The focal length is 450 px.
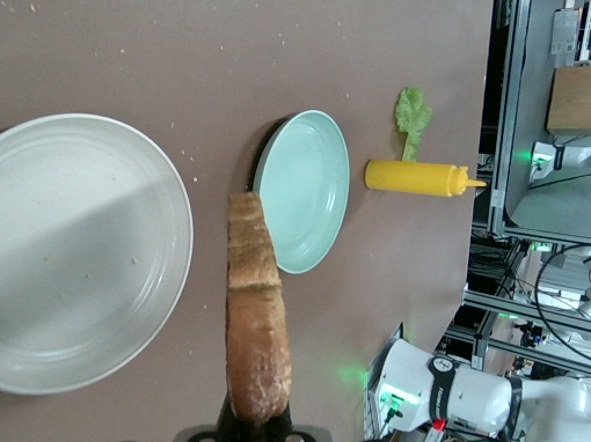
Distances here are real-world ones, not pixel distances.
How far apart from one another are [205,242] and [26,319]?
18.2 centimetres

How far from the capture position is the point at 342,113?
64.4cm

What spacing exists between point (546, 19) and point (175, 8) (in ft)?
7.576

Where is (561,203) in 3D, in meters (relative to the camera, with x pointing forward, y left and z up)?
(2.347, -1.381, 0.092)

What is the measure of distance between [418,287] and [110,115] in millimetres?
913

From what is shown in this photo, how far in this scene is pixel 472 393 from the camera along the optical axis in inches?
33.81

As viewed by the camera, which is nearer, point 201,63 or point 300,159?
point 201,63

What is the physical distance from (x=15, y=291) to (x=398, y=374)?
78.8cm

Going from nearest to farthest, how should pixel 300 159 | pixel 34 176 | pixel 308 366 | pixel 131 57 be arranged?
pixel 34 176, pixel 131 57, pixel 300 159, pixel 308 366

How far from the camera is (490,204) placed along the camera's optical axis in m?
2.090

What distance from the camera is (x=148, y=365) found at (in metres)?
0.412

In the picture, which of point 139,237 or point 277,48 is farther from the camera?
point 277,48

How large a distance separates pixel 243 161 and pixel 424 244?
28.00 inches

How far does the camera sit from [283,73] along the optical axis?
0.515 metres

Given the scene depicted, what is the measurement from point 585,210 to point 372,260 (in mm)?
1961

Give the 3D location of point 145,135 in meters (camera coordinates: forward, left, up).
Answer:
(0.339, 0.114, 0.064)

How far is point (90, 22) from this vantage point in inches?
12.57

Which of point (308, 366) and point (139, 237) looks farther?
point (308, 366)

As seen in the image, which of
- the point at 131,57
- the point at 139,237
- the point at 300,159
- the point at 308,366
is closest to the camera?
the point at 131,57

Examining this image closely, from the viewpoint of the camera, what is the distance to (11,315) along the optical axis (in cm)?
29.3

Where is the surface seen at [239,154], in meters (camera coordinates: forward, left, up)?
(0.473, 0.059, 0.069)

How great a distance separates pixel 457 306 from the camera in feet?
4.968

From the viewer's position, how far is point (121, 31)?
34.0 centimetres
